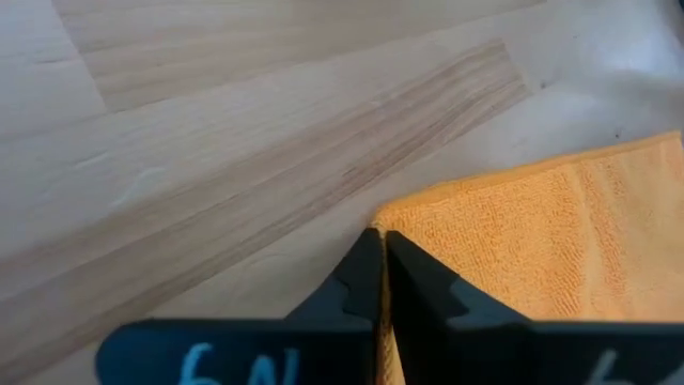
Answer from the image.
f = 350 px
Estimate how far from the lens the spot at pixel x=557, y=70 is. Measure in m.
0.191

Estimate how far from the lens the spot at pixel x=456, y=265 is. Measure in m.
0.121

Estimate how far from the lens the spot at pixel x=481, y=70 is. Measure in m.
0.159

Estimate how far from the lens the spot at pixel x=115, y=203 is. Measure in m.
0.080

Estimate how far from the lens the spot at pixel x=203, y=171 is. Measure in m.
0.091

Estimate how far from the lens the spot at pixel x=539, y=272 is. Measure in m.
0.140

